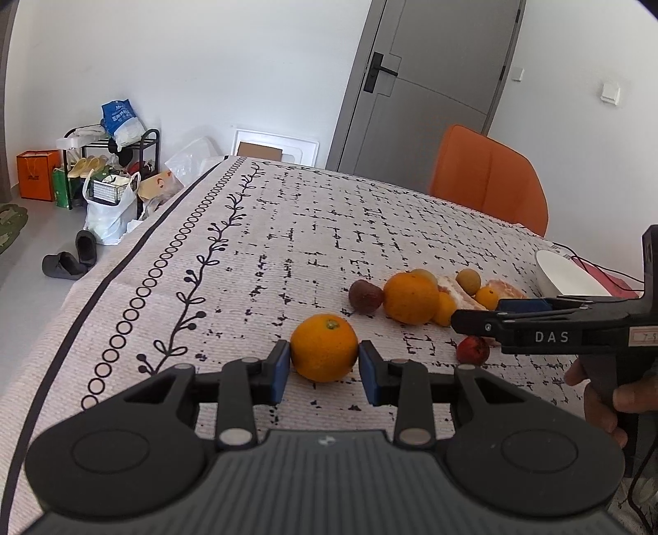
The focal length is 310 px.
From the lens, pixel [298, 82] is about 1.38 m away.
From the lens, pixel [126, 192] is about 1.22 m away.
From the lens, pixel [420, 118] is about 1.50 m away.
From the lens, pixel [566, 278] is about 0.36 m away.
